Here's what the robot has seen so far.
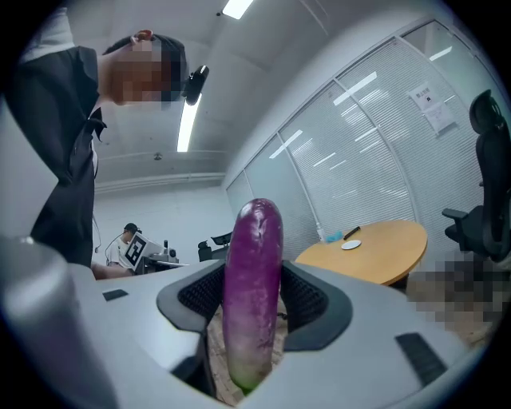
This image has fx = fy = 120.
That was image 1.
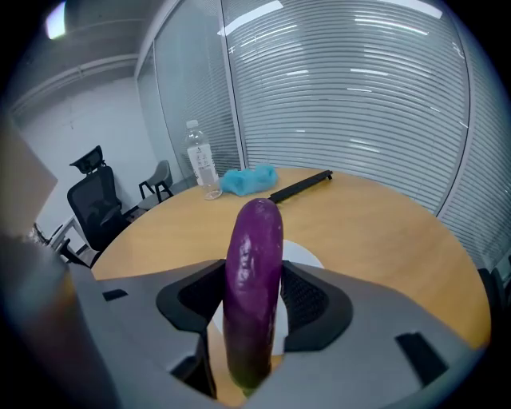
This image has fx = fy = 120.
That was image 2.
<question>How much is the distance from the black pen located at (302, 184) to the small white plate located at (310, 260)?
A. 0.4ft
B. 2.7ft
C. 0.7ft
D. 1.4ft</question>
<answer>C. 0.7ft</answer>
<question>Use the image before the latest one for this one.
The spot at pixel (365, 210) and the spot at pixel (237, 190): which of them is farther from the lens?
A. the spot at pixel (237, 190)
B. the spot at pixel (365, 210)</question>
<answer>A. the spot at pixel (237, 190)</answer>
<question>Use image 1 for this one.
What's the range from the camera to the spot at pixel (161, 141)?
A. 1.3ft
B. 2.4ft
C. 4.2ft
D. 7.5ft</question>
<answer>D. 7.5ft</answer>
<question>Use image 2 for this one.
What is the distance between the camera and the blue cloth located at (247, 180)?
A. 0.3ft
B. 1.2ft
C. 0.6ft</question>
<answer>B. 1.2ft</answer>
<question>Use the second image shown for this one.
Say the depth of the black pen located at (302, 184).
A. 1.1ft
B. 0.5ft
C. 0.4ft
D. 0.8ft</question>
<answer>A. 1.1ft</answer>
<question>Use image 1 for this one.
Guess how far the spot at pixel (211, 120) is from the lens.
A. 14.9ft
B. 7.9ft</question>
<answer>B. 7.9ft</answer>
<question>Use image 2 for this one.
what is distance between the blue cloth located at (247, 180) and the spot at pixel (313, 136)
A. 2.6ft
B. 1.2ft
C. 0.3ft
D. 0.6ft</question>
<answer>B. 1.2ft</answer>
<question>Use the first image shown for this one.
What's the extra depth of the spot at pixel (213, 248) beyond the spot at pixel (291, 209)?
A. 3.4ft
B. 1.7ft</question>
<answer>A. 3.4ft</answer>
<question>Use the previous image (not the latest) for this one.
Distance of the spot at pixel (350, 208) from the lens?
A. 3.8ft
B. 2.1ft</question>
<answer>A. 3.8ft</answer>
